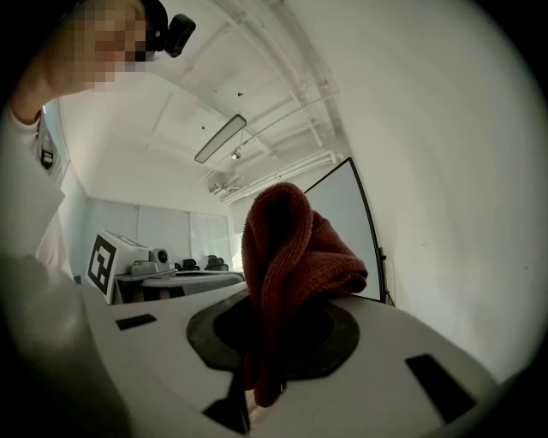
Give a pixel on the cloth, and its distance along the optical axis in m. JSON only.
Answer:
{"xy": [287, 265], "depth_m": 0.070}

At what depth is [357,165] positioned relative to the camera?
7.345ft

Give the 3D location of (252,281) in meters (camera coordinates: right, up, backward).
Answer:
(-0.014, -0.041, -0.076)

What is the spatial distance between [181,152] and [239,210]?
235.7 centimetres

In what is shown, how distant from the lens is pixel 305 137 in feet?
9.04

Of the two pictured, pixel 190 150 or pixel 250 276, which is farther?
pixel 190 150

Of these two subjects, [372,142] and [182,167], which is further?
[182,167]

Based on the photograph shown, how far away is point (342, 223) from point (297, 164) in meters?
2.12

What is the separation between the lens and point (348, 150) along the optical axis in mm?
2397

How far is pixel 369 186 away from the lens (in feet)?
6.12

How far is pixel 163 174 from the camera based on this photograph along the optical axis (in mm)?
2523

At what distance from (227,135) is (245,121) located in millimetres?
357

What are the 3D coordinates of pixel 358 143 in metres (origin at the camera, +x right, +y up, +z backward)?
(1.286, 1.147, -1.625)

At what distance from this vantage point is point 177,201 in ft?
9.15

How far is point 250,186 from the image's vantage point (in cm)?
333.7

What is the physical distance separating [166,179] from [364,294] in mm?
4065

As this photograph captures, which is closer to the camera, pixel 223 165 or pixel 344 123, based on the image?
pixel 344 123

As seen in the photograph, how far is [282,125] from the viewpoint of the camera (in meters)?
2.44
